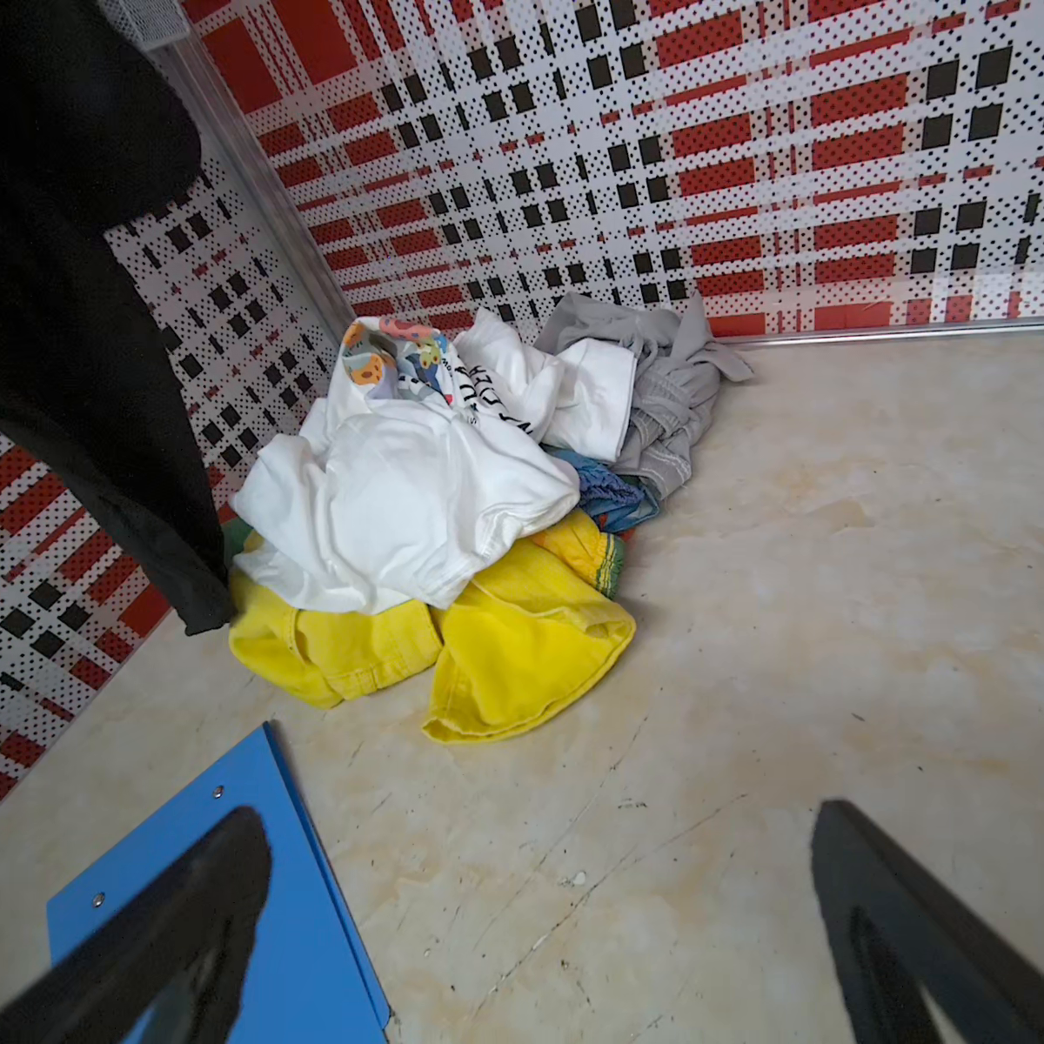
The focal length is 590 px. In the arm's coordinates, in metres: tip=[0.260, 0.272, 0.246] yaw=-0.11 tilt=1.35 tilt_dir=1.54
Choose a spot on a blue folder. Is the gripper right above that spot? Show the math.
Blue folder: at (313, 994)
Spot straight below the gripper: below the image
Gap right in the image ≈ -0.204 m
Gap up in the image ≈ 0.042 m
Image right, in the arm's axes = (cos(yaw), sin(yaw)) = (cos(-0.11), sin(-0.11)) = (0.994, -0.110)
Image up, in the arm's axes = (-sin(yaw), cos(yaw)) = (0.110, 0.994)
Move = gap right × image right + gap up × image up = -0.204 × (0.994, -0.110) + 0.042 × (0.110, 0.994) = (-0.198, 0.064) m
New position = tip + move = (0.260, 0.272) + (-0.198, 0.064) = (0.062, 0.336) m
Length of the move = √((-0.198)² + 0.064²) = 0.208 m
Lined up (within 0.02 m)? 0.208 ≥ 0.02, so no
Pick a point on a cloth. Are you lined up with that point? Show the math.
Cloth: at (528, 639)
Spot straight below the gripper: below the image
Gap right in the image ≈ -0.076 m
Gap up in the image ≈ 0.207 m
Image right, in the arm's axes = (cos(yaw), sin(yaw)) = (cos(-0.11), sin(-0.11)) = (0.994, -0.110)
Image up, in the arm's axes = (-sin(yaw), cos(yaw)) = (0.110, 0.994)
Move = gap right × image right + gap up × image up = -0.076 × (0.994, -0.110) + 0.207 × (0.110, 0.994) = (-0.053, 0.214) m
New position = tip + move = (0.260, 0.272) + (-0.053, 0.214) = (0.207, 0.486) m
Length of the move = √((-0.053)² + 0.214²) = 0.220 m
Lined up (within 0.02 m)? 0.220 ≥ 0.02, so no
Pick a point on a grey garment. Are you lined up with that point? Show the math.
Grey garment: at (685, 364)
Spot straight below the gripper: below the image
Gap right in the image ≈ 0.073 m
Gap up in the image ≈ 0.392 m
Image right, in the arm's axes = (cos(yaw), sin(yaw)) = (cos(-0.11), sin(-0.11)) = (0.994, -0.110)
Image up, in the arm's axes = (-sin(yaw), cos(yaw)) = (0.110, 0.994)
Move = gap right × image right + gap up × image up = 0.073 × (0.994, -0.110) + 0.392 × (0.110, 0.994) = (0.116, 0.382) m
New position = tip + move = (0.260, 0.272) + (0.116, 0.382) = (0.376, 0.654) m
Length of the move = √(0.116² + 0.382²) = 0.399 m
Lined up (within 0.02 m)? 0.399 ≥ 0.02, so no
